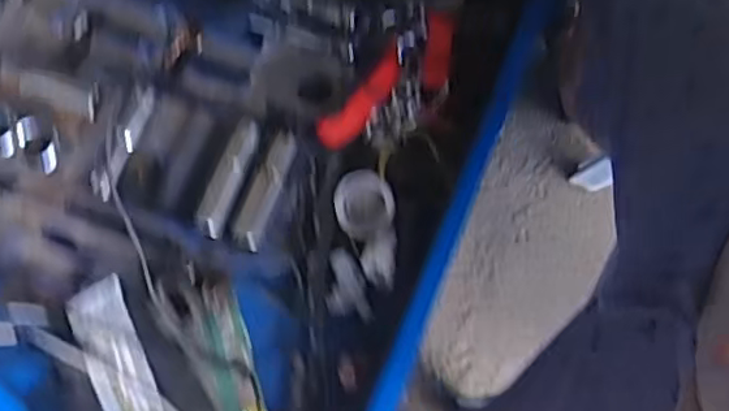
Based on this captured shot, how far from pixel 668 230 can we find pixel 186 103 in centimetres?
33.8

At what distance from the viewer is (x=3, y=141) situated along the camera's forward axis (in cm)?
41.0

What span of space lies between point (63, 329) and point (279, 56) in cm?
19.7

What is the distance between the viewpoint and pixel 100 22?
1.462ft

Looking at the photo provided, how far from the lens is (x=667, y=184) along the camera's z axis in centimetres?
53.1

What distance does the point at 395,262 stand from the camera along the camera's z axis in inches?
16.06

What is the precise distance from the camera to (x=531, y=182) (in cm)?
112.7

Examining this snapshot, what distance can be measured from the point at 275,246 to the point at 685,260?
0.29 m

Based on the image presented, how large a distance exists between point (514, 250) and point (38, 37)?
2.640ft

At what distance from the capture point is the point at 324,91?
0.45 m

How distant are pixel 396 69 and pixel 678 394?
27.6 centimetres

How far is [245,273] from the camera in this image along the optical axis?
0.41 metres

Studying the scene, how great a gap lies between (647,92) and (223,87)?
1.078ft

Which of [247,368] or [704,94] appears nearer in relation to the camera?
[247,368]

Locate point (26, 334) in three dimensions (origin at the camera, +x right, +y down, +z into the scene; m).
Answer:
(-0.189, 0.073, 0.414)

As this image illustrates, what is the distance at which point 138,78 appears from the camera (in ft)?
1.41

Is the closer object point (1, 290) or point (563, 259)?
point (1, 290)

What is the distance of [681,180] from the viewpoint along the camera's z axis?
1.733 ft

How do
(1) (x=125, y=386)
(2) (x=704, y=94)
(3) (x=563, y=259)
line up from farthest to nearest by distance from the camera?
(3) (x=563, y=259) > (2) (x=704, y=94) > (1) (x=125, y=386)

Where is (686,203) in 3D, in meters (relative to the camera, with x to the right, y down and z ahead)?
(0.227, -0.001, 0.521)

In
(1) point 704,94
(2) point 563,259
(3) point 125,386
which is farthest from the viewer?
(2) point 563,259

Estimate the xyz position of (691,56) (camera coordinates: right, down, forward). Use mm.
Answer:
(249, -114, 563)

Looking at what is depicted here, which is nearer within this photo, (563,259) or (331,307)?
(331,307)
